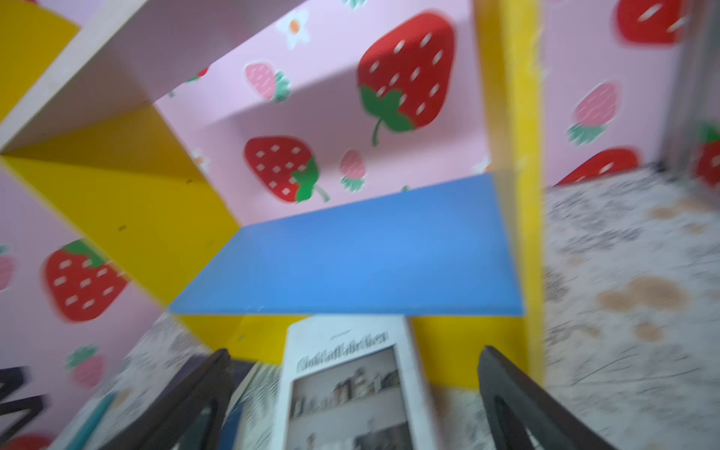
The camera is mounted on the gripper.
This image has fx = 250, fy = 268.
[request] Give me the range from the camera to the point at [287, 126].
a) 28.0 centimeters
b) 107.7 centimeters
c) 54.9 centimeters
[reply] c
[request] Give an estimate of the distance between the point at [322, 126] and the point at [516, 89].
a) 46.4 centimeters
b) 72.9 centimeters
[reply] a
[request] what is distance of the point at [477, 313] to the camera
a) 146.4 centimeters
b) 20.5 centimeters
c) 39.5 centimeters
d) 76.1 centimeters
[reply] b
